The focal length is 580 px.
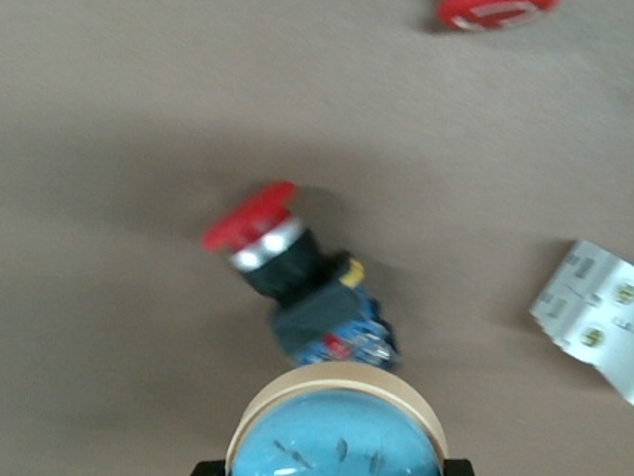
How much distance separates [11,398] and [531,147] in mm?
235

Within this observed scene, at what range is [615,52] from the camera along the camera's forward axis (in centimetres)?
20.2

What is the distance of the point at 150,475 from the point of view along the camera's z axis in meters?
0.25

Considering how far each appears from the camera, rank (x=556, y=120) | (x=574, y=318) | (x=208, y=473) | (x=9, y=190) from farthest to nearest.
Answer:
1. (x=9, y=190)
2. (x=556, y=120)
3. (x=574, y=318)
4. (x=208, y=473)

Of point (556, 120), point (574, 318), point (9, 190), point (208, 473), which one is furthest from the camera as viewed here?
point (9, 190)

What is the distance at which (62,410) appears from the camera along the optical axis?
0.25 metres

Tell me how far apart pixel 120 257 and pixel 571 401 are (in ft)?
0.63

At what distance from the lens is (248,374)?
9.36 inches

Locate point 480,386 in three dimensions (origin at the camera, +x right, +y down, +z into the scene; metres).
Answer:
(0.068, 0.062, 0.230)

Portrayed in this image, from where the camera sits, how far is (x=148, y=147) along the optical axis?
22.2 centimetres

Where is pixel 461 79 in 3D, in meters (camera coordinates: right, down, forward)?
(0.053, -0.058, 0.208)

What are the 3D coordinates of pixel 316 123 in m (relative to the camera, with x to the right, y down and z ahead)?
(0.000, -0.042, 0.216)

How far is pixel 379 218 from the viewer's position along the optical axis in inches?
8.70

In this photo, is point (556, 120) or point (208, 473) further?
point (556, 120)

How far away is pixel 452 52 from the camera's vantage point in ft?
0.68

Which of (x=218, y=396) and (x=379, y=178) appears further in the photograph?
(x=218, y=396)

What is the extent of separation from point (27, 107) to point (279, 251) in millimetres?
110

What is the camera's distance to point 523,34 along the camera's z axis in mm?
203

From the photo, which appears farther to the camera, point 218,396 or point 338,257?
point 218,396

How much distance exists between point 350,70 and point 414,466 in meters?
0.14

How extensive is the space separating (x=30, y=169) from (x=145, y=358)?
8.5 cm

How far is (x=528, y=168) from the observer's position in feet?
0.70

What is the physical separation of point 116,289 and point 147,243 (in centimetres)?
2.4
